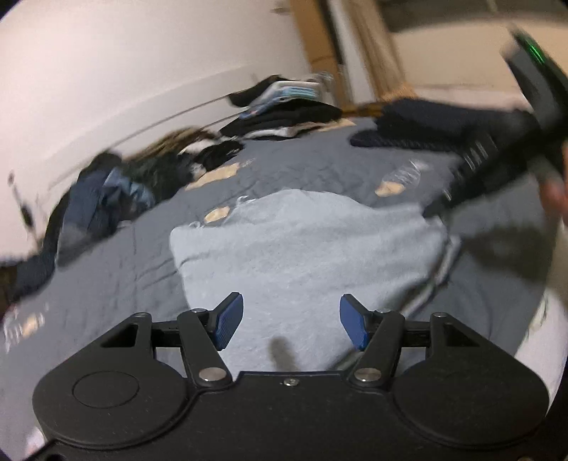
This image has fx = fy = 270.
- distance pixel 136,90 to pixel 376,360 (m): 2.0
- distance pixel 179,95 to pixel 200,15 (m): 0.7
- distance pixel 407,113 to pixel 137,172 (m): 0.8
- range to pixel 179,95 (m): 1.5
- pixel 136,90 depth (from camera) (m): 1.4
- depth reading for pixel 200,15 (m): 1.4
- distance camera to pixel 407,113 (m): 0.5
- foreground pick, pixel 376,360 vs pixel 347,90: pixel 376,360
